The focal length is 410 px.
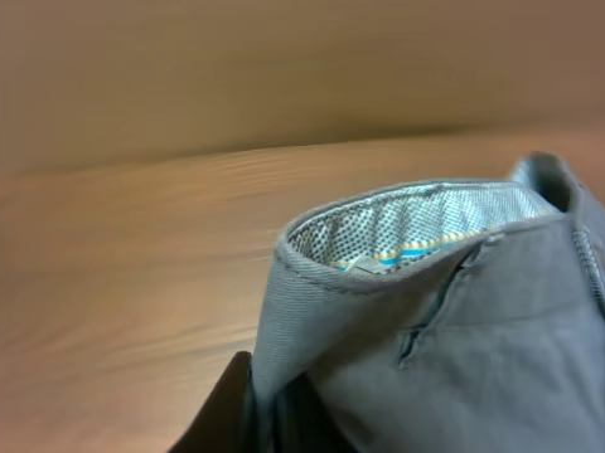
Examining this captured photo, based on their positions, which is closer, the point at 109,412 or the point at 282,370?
the point at 282,370

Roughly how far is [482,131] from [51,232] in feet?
2.074

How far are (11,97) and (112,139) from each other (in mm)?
135

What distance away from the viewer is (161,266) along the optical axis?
534mm

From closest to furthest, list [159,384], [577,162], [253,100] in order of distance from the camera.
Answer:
[159,384] < [253,100] < [577,162]

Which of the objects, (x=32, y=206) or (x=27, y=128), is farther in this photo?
(x=32, y=206)

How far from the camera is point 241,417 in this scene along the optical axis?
0.063 metres

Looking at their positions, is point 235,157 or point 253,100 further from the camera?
point 235,157

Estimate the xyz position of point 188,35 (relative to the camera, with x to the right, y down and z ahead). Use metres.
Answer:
(-0.122, -0.205, 0.425)

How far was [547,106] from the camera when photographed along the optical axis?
565mm

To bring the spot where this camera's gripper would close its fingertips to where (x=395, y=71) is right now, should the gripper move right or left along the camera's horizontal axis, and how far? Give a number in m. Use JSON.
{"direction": "right", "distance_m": 0.117}

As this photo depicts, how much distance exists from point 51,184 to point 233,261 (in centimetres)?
33.0

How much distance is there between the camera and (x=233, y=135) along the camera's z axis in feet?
1.919

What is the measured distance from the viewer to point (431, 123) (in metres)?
0.586

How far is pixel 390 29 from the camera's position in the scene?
438 mm

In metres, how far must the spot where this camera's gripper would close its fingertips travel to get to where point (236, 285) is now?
0.431

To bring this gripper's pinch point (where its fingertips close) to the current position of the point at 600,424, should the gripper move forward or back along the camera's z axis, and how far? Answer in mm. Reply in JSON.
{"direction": "forward", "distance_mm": 266}

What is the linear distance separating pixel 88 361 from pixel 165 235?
7.34 inches

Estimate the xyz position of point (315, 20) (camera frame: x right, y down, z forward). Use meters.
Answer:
(0.013, -0.212, 0.421)

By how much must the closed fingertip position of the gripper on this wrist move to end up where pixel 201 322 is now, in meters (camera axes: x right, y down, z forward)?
(-0.117, 0.085, 0.404)

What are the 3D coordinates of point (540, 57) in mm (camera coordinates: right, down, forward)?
(268, -192, 487)

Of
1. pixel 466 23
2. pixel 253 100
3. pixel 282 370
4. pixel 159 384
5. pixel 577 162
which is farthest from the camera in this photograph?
pixel 577 162

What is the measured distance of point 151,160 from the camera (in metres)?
0.608

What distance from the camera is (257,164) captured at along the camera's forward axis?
0.591 m

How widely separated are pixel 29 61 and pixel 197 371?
0.410m

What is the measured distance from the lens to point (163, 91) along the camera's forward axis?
49.7 cm

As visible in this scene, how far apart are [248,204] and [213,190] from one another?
0.059 meters
